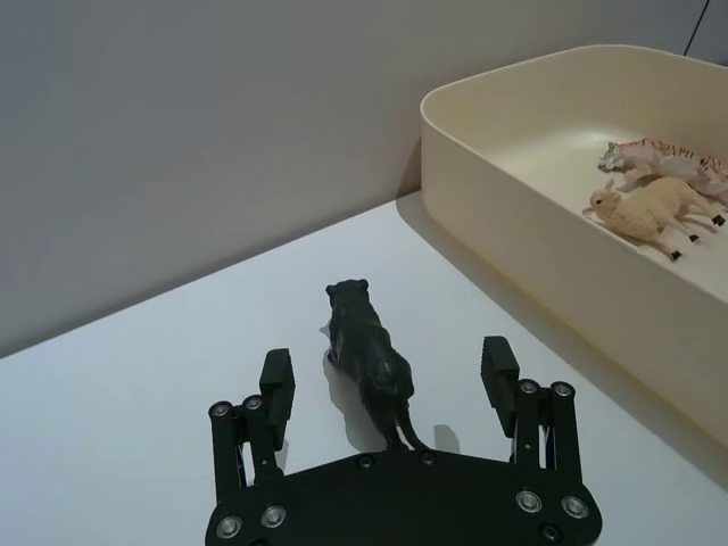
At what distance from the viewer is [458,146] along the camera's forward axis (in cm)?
25.6

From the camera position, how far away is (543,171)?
371mm

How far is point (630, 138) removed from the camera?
396 mm

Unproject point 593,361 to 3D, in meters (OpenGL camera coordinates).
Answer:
(0.124, -0.052, -0.243)

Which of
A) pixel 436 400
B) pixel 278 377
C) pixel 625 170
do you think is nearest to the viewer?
pixel 278 377

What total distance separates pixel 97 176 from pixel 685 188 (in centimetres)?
36.1

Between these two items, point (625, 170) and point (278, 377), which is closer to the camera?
point (278, 377)

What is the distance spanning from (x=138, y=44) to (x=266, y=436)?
16.9 centimetres

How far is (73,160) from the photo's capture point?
0.198m

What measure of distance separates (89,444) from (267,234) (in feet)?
0.491

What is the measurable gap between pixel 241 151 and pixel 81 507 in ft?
0.586

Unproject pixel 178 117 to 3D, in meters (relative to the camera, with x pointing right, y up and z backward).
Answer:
(-0.091, 0.072, -0.215)

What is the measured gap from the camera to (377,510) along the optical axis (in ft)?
0.344

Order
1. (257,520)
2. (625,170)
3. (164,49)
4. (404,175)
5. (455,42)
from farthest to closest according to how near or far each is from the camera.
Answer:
1. (625,170)
2. (404,175)
3. (455,42)
4. (164,49)
5. (257,520)

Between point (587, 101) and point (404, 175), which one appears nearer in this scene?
point (404, 175)

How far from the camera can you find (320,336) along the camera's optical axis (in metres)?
0.252

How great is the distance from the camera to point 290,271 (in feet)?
0.942

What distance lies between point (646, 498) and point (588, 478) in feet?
0.079

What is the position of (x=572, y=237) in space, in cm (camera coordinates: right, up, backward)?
(9.9, 1.4, -21.4)

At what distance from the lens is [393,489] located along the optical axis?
0.361ft

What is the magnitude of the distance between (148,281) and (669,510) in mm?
279

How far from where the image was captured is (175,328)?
246 mm

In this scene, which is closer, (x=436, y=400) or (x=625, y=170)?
(x=436, y=400)
